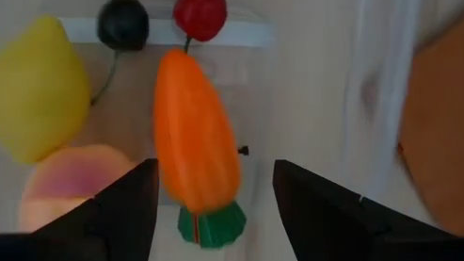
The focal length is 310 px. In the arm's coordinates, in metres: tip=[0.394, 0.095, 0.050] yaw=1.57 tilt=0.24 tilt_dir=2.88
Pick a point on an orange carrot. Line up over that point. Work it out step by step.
Orange carrot: pixel (193, 125)
Going straight down, the gripper lands at: (213, 168)
Error right in the image ≈ -0.007 m
Error up in the image ≈ 0.017 m
Image right, in the arm's axes = (cos(yaw), sin(yaw)) = (cos(1.57), sin(1.57)) = (0.001, 1.000)
Image up, in the arm's axes = (-sin(yaw), cos(yaw)) = (-1.000, 0.001)
Move = error right × image right + error up × image up = -0.007 × (0.001, 1.000) + 0.017 × (-1.000, 0.001) = (-0.017, -0.007) m
New position = tip + move = (0.394, 0.095) + (-0.017, -0.007) = (0.377, 0.088) m
Length of the move = √((-0.017)² + (-0.007)²) = 0.018 m
Lined up before the move (within 0.02 m)? 0.018 < 0.02, so yes
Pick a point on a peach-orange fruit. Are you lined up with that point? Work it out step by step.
Peach-orange fruit: pixel (70, 182)
Going straight down, the gripper lands at: (213, 168)
Error right in the image ≈ -0.056 m
Error up in the image ≈ -0.005 m
Image right, in the arm's axes = (cos(yaw), sin(yaw)) = (cos(1.57), sin(1.57)) = (0.001, 1.000)
Image up, in the arm's axes = (-sin(yaw), cos(yaw)) = (-1.000, 0.001)
Move = error right × image right + error up × image up = -0.056 × (0.001, 1.000) + (-0.005) × (-1.000, 0.001) = (0.005, -0.056) m
New position = tip + move = (0.394, 0.095) + (0.005, -0.056) = (0.399, 0.039) m
Length of the move = √(0.005² + (-0.056)²) = 0.056 m
Lined up (within 0.02 m)? 0.056 ≥ 0.02, so no
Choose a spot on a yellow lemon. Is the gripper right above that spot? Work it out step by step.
Yellow lemon: pixel (32, 88)
Going straight down, the gripper lands at: (213, 168)
Error right in the image ≈ -0.067 m
Error up in the image ≈ 0.032 m
Image right, in the arm's axes = (cos(yaw), sin(yaw)) = (cos(1.57), sin(1.57)) = (0.001, 1.000)
Image up, in the arm's axes = (-sin(yaw), cos(yaw)) = (-1.000, 0.001)
Move = error right × image right + error up × image up = -0.067 × (0.001, 1.000) + 0.032 × (-1.000, 0.001) = (-0.032, -0.067) m
New position = tip + move = (0.394, 0.095) + (-0.032, -0.067) = (0.362, 0.028) m
Length of the move = √((-0.032)² + (-0.067)²) = 0.074 m
Lined up (within 0.02 m)? 0.074 ≥ 0.02, so no
